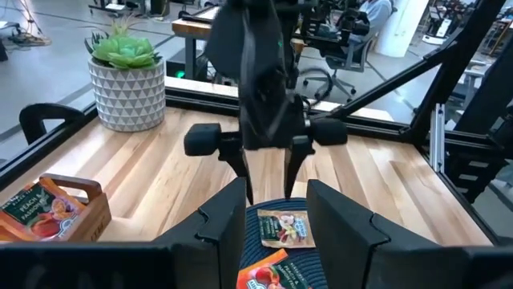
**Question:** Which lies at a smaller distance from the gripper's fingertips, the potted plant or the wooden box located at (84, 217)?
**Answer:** the wooden box

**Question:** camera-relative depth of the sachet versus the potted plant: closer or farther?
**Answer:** closer

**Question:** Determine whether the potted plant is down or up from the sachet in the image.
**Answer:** up

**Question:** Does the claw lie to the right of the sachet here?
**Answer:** yep

